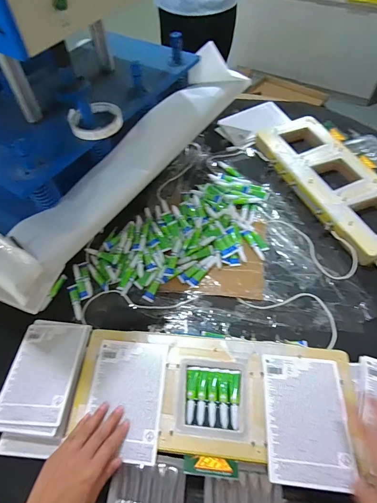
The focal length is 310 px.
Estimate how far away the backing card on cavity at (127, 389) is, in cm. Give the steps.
Opposite edges: (136, 342), (123, 462)
Physical size ≈ 18.9 cm
Size in the image = √((136 − 123)² + (462 − 342)²) = 121 px
Depth = focal length × physical size ÷ size in the image = 310 × 18.9 ÷ 121 = 48.4 cm
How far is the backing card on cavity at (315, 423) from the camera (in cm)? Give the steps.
Opposite edges: (306, 357), (314, 489)
Physical size ≈ 19.4 cm
Size in the image = √((314 − 306)² + (489 − 357)²) = 132 px
Depth = focal length × physical size ÷ size in the image = 310 × 19.4 ÷ 132 = 45.6 cm
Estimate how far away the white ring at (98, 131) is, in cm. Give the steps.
Opposite edges: (67, 120), (123, 120)
Physical size ≈ 9.9 cm
Size in the image = 123 − 67 = 56 px
Depth = focal length × physical size ÷ size in the image = 310 × 9.9 ÷ 56 = 54.8 cm
